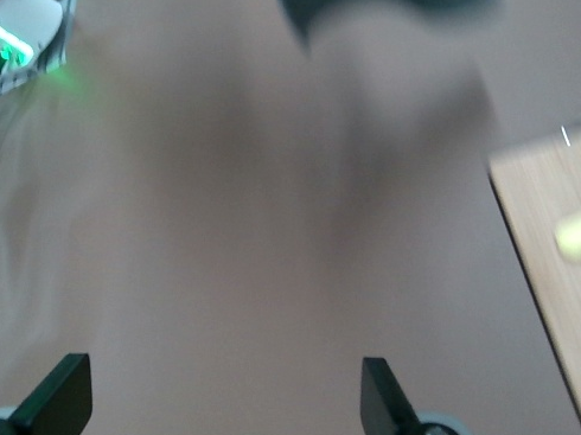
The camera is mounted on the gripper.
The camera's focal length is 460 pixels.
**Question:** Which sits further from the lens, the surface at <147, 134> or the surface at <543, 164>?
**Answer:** surface at <147, 134>

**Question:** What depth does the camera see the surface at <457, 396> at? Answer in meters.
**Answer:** 0.378

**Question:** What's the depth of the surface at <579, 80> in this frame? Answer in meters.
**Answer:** 0.422

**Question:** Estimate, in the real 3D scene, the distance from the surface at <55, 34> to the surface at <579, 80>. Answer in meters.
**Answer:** 0.809

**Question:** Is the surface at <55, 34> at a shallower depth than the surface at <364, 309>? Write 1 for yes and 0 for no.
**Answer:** 0

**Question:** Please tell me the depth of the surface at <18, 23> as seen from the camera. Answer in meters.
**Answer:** 0.734

